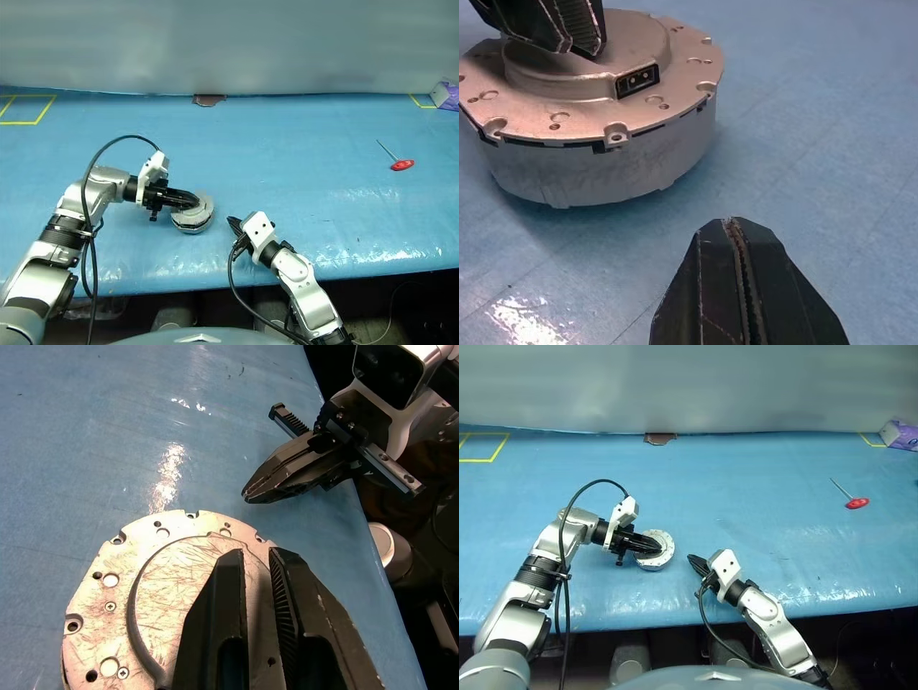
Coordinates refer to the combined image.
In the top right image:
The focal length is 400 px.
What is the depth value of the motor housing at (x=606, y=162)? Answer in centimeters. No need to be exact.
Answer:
~12 cm
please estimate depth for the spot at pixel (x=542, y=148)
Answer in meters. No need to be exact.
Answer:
~0.12 m
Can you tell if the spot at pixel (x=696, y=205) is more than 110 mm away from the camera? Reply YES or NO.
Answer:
YES
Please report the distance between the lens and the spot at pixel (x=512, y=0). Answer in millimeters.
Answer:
~124 mm
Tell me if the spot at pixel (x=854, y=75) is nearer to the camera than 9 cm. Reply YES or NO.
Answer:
NO
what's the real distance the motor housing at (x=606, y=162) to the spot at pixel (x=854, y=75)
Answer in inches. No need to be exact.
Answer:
~7 in
